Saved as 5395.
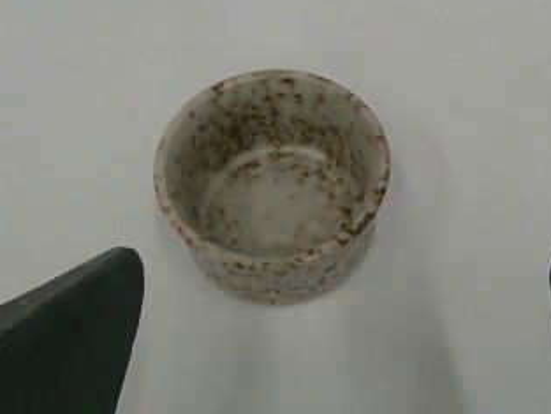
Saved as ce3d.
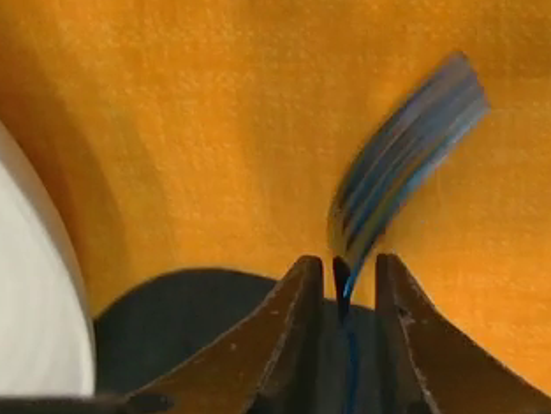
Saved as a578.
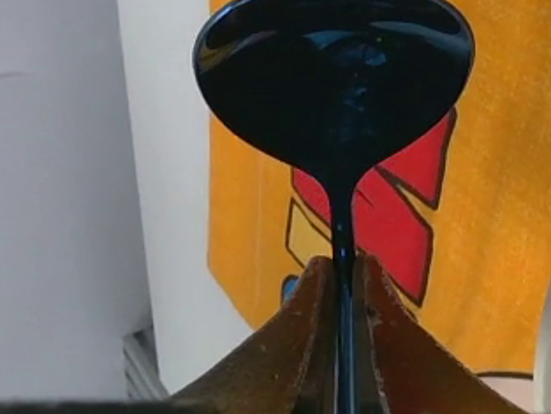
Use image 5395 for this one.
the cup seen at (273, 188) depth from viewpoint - 24.8 cm
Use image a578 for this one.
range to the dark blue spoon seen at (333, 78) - 12.1 cm
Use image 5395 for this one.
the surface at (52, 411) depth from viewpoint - 11.3 cm
